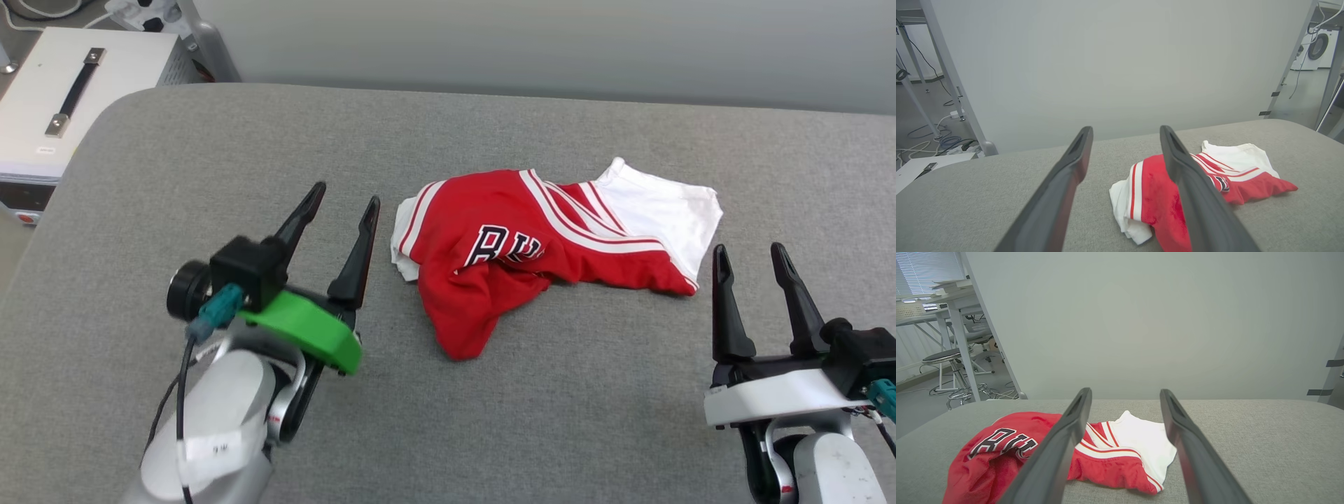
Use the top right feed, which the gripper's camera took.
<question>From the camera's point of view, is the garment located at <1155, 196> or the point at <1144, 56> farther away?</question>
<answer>point at <1144, 56></answer>
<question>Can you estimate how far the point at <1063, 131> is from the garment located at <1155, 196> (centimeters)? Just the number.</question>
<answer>52.3</answer>
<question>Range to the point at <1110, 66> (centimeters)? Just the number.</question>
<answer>56.6</answer>
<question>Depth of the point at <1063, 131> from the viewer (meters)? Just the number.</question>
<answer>0.660</answer>
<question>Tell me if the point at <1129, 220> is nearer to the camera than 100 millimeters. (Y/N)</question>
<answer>N</answer>
